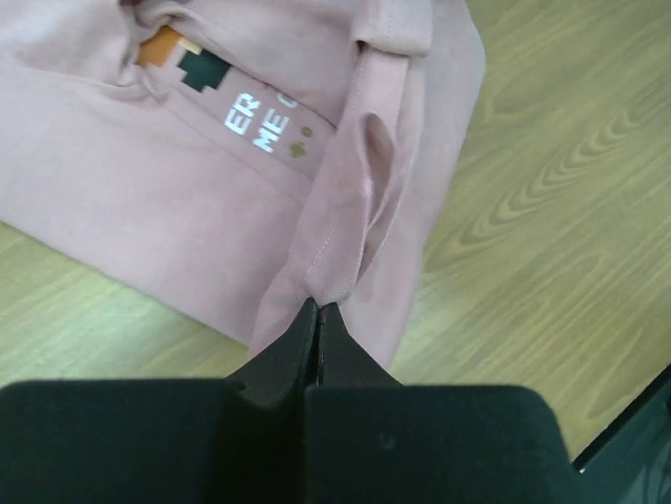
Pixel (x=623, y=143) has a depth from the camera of 35 centimetres.
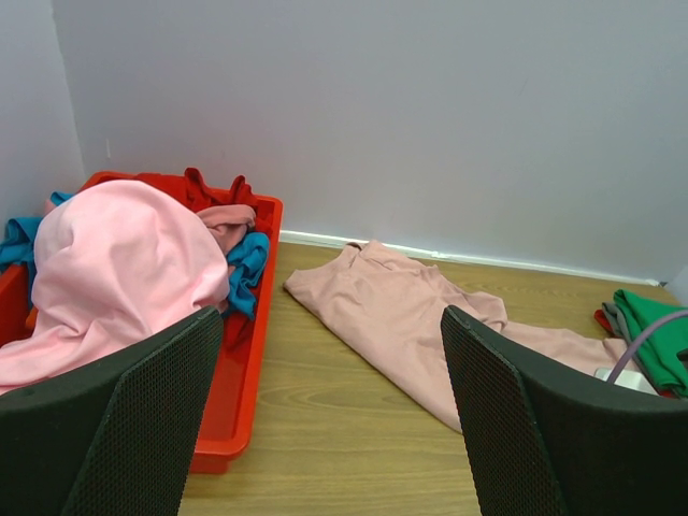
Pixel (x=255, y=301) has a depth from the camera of 54 centimetres.
